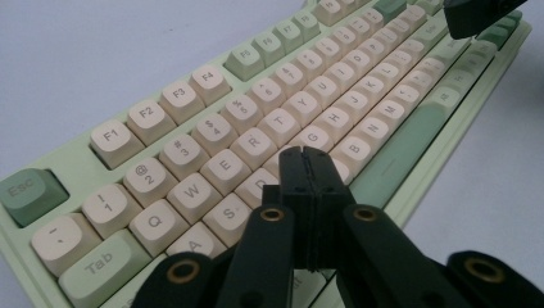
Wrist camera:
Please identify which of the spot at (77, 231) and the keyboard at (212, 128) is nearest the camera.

The spot at (77, 231) is the nearer one.

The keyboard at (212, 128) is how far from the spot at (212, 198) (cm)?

Estimated: 3.5 cm.

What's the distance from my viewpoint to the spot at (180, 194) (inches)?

I'd say 4.7 in.

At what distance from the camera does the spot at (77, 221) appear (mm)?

108 mm, roughly.

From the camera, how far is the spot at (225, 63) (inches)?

It's 6.8 in away.

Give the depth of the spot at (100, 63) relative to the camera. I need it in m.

0.212 m or so.

